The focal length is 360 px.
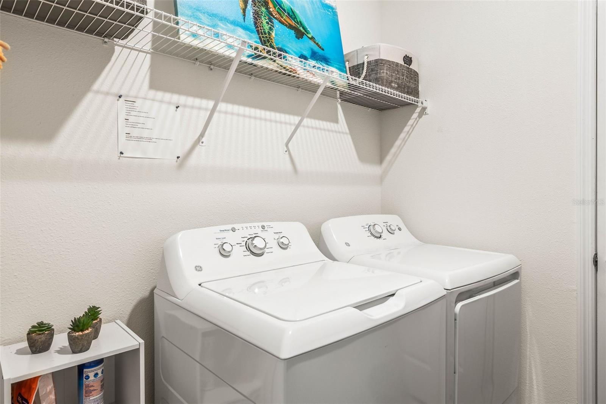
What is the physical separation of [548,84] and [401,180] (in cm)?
79

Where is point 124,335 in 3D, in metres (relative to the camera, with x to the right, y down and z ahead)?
(-0.52, 0.39, 1.04)

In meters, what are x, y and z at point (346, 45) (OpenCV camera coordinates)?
(0.23, -0.85, 1.92)

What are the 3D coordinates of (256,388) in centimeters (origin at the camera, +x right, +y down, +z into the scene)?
(-10, 39, 74)

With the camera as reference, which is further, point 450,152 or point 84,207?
point 450,152

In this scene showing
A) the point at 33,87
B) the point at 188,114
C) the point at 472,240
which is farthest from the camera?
the point at 472,240

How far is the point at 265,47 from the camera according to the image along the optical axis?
1146mm

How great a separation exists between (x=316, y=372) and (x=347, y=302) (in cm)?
18

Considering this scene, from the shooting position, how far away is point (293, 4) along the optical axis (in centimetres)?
156

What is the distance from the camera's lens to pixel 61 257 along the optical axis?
1068mm

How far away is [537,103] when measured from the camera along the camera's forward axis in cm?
149

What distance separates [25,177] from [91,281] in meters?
0.36

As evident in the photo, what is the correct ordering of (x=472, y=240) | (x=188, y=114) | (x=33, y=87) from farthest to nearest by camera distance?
(x=472, y=240), (x=188, y=114), (x=33, y=87)

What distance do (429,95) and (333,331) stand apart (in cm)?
152

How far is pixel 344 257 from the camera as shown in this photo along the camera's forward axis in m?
1.46

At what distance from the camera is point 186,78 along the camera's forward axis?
52.2 inches

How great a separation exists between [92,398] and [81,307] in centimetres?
28

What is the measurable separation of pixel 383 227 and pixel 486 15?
3.59 feet

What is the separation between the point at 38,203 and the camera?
1.03m

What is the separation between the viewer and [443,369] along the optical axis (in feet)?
3.47

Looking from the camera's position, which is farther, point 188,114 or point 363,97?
point 363,97

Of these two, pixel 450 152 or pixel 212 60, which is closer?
pixel 212 60

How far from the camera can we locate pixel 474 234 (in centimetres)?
169
